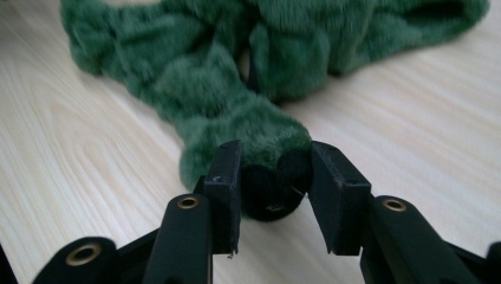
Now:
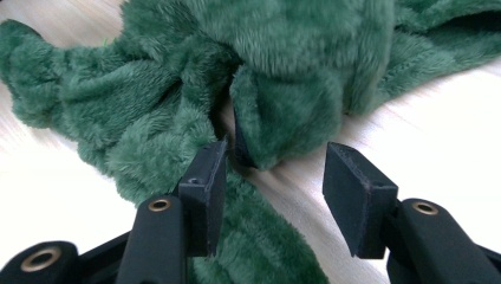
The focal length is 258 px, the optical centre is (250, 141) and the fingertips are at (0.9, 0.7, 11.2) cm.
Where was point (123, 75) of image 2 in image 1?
[167, 24]
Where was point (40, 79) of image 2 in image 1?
[99, 30]
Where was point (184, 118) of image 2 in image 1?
[215, 57]
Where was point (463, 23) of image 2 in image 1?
[432, 10]
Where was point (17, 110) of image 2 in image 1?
[76, 56]
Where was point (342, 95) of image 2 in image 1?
[329, 51]
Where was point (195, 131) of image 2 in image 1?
[222, 64]
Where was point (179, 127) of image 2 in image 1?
[210, 63]
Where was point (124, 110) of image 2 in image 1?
[167, 50]
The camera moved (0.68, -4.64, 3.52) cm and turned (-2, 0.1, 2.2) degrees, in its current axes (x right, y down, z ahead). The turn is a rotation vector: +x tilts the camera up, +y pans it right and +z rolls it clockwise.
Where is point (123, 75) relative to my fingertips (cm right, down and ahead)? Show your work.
Same point in image 1: (167, 24)
Lens distortion: small
With the camera's turn undone = (167, 24) rotated by (2, -0.1, -2.2) degrees = (160, 16)
Parallax in y = 16 - 75 = -59 px
Pixels from centre = 16 - 141 = -125 px
Depth = (focal length * move down - pixels from centre * move ahead) / parallax = (258 * (-4.64) - (-125) * 3.52) / (-59) = (-1197.12 - (-440)) / (-59) = -757.12 / (-59) = 12.8 cm
Right of the camera = (x - centre x) * depth / focal length = (123 - 250) * 12.8 / 258 = -6.3 cm
Down from the camera = (y - centre y) * depth / focal length = (75 - 141) * 12.8 / 258 = -3.3 cm
From the fingertips = (right, down, depth) - fingertips = (-6.3, -3.3, 12.8) - (0.9, 0.7, 11.2) = (-7.2, -4.0, 1.6) cm
Between the fingers? no
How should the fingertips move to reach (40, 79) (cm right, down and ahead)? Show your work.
Same point in image 1: (99, 30)
Lens distortion: small
With the camera's turn undone = (99, 30) rotated by (2, -0.1, -2.2) degrees = (92, 25)
Parallax in y = 25 - 79 = -54 px
Pixels from centre = 25 - 141 = -116 px
Depth = (focal length * move down - pixels from centre * move ahead) / parallax = (258 * (-4.64) - (-116) * 3.52) / (-54) = (-1197.12 - (-408.32)) / (-54) = -788.8 / (-54) = 14.6 cm
Right of the camera = (x - centre x) * depth / focal length = (40 - 250) * 14.6 / 258 = -11.9 cm
Down from the camera = (y - centre y) * depth / focal length = (79 - 141) * 14.6 / 258 = -3.5 cm
From the fingertips = (right, down, depth) - fingertips = (-11.9, -3.5, 14.6) - (0.9, 0.7, 11.2) = (-12.8, -4.2, 3.4) cm
Between the fingers? no
